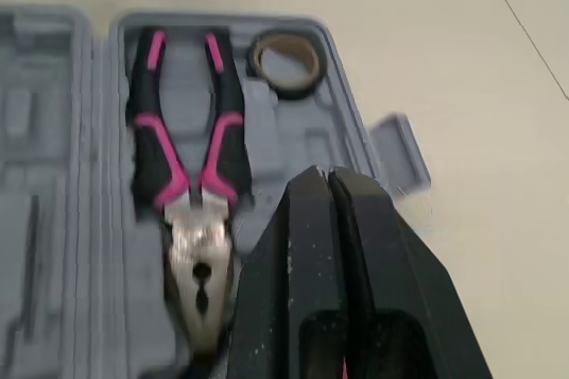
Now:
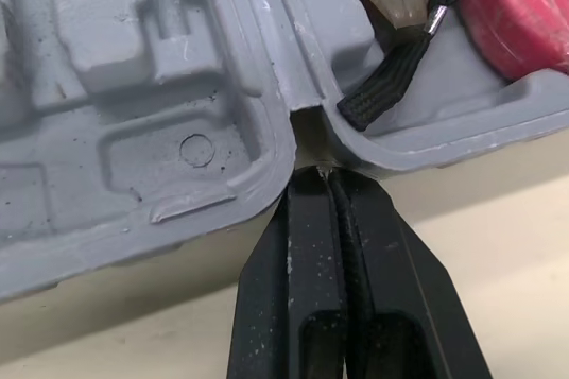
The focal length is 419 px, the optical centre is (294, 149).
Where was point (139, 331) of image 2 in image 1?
out of view
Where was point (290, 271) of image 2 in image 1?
on the gripper
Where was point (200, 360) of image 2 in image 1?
out of view
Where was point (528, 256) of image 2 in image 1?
out of view
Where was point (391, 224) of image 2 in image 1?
on the gripper
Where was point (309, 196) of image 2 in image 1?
on the gripper
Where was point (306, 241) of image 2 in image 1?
on the gripper
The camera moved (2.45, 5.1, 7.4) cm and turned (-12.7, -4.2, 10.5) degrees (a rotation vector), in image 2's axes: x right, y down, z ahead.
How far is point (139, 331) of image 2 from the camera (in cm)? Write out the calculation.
In image 1: out of view, so can't triangulate
Estimated depth ≈ 8.9 cm
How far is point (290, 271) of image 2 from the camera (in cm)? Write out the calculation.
In image 1: it moves with the camera, so can't triangulate
Estimated depth ≈ 6.2 cm
